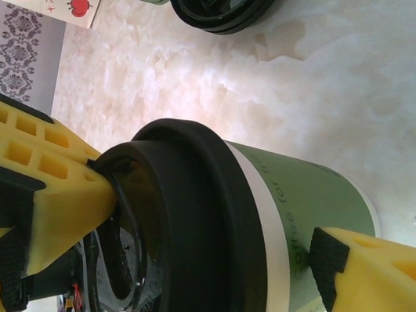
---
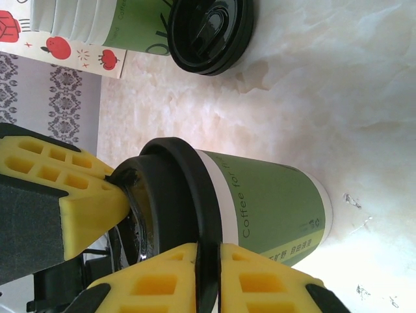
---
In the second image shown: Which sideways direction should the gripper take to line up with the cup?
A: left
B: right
A
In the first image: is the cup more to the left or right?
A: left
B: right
B
